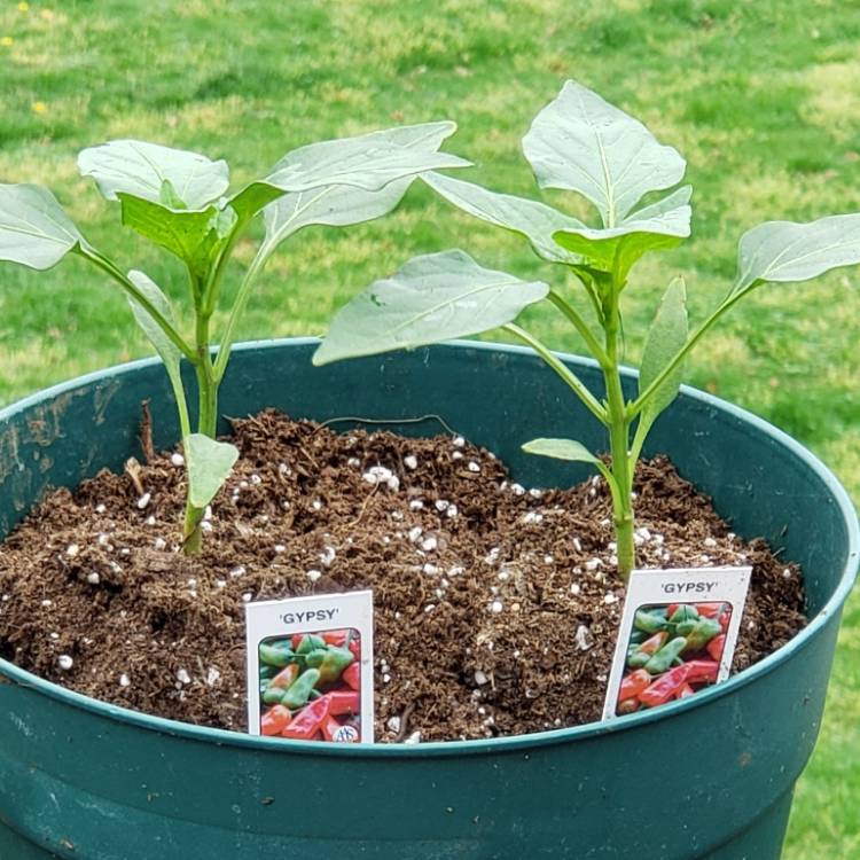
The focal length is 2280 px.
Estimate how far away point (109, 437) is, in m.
0.953
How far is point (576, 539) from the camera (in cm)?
90.1
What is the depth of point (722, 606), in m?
0.781
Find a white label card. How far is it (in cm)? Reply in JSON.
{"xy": [674, 635], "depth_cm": 77.8}
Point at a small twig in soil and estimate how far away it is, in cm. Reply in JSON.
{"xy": [389, 421], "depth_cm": 100.0}
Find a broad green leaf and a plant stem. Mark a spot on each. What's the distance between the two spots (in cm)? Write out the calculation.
Broad green leaf: at (343, 166), depth ≈ 77.3 cm
Plant stem: at (619, 445), depth ≈ 80.8 cm
Offset across the image ≈ 13.5 cm
Depth offset = 80.8 - 77.3 = 3.5 cm
Total distance = √(offset across the image² + depth offset²) = √(13.5² + 3.5²) = 13.9 cm
